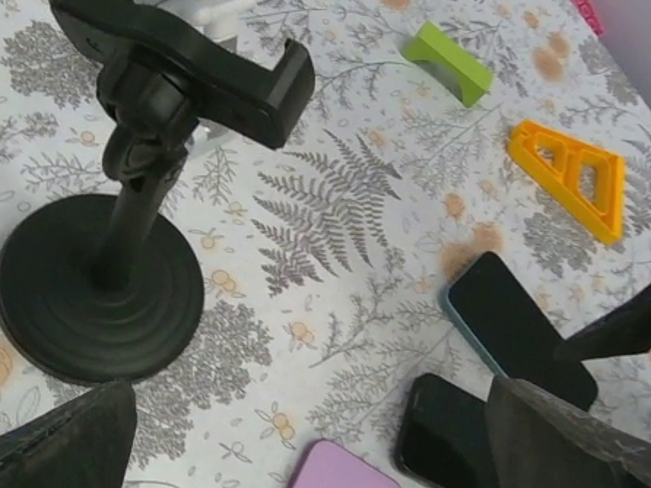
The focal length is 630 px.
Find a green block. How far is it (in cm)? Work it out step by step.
Position in the image: (434, 50)
Edges: (415, 37), (484, 93)
Apparent size = sqrt((484 - 415)^2 + (93 - 37)^2) = 89 px
Physical size: about 7.4 cm
Depth = focal length * physical size / apparent size = 630 * 7.4 / 89 = 52.4 cm
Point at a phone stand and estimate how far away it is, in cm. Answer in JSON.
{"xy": [99, 288], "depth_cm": 33.8}
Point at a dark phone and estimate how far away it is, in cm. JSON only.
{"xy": [443, 453], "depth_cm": 41.2}
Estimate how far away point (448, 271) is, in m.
0.477
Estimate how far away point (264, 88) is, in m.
0.167
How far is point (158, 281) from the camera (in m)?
0.355
